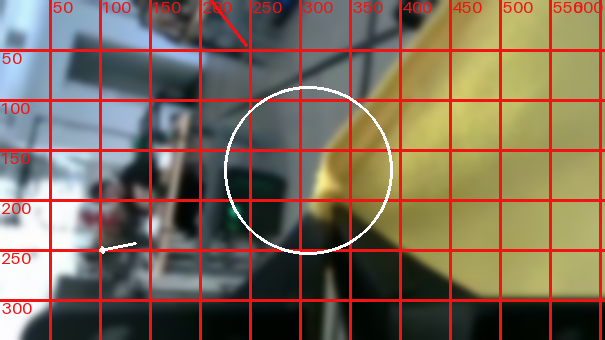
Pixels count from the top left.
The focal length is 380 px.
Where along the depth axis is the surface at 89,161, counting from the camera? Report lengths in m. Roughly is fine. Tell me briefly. 3.6 meters from the camera.
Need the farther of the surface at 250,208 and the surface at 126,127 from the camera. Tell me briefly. The farther one is the surface at 126,127.
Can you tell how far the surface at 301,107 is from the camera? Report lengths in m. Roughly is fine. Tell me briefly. Its depth is about 2.8 meters.
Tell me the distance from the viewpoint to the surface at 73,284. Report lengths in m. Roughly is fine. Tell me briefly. Estimated at 3.2 meters.
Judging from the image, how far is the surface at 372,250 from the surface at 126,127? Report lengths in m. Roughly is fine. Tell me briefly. That's roughly 4.2 meters.
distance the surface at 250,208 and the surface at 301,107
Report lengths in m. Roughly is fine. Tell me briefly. 0.8 meters
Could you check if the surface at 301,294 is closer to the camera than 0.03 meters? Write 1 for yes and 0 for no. 0
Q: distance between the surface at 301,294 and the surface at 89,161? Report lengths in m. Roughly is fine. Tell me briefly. Around 4.1 meters, point to point.
